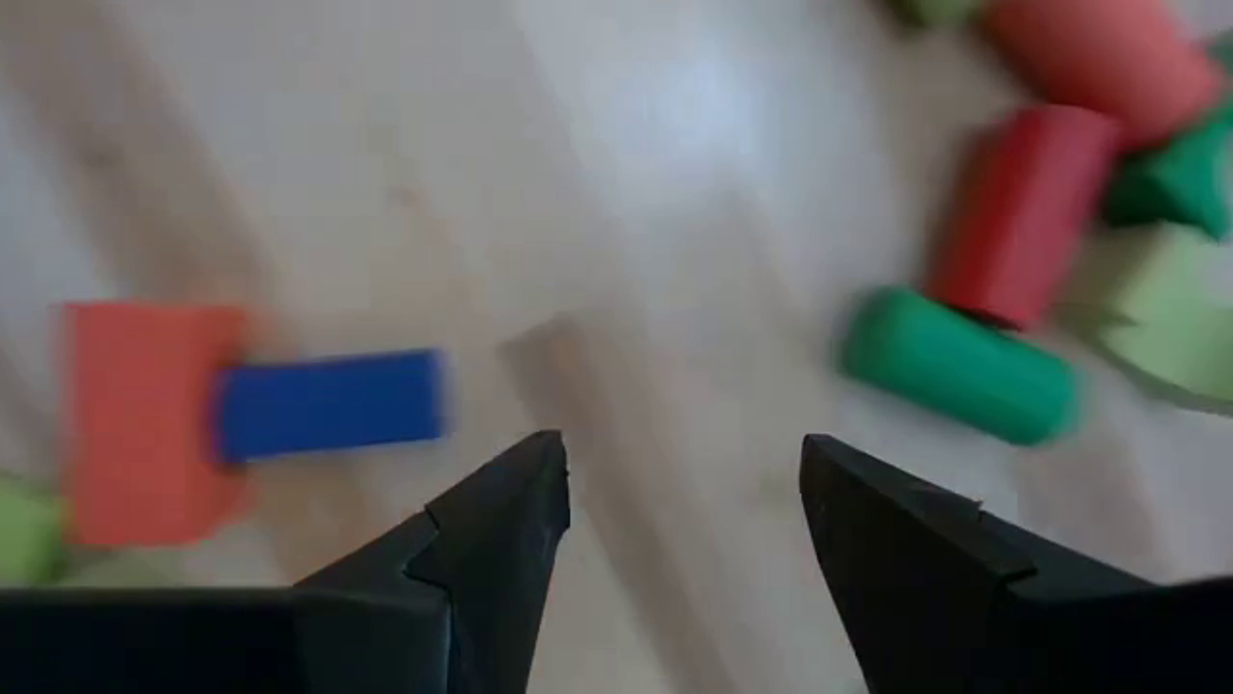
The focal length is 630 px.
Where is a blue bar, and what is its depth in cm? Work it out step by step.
Pixel: (330, 403)
Edges: (216, 415), (441, 395)
Apparent size = √((441 − 216)² + (415 − 395)²) = 226 px
Actual size ≈ 5.8 cm
Distance from the camera = focal length × actual size ÷ apparent size = 630 × 5.8 ÷ 226 = 16.2 cm
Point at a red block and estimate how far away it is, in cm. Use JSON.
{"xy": [133, 419], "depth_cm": 14.9}
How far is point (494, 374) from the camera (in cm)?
18.5
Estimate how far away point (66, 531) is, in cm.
17.1
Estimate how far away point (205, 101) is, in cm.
16.9
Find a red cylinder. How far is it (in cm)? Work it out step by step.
Pixel: (1020, 213)
Edges: (981, 317), (1063, 107)
Apparent size = √((1063 − 981)² + (317 − 107)²) = 225 px
Actual size ≈ 6.0 cm
Distance from the camera = focal length × actual size ÷ apparent size = 630 × 6.0 ÷ 225 = 16.8 cm
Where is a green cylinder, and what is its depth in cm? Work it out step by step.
Pixel: (958, 367)
Edges: (941, 416), (980, 323)
Apparent size = √((980 − 941)² + (416 − 323)²) = 101 px
Actual size ≈ 2.7 cm
Distance from the camera = focal length × actual size ÷ apparent size = 630 × 2.7 ÷ 101 = 16.8 cm
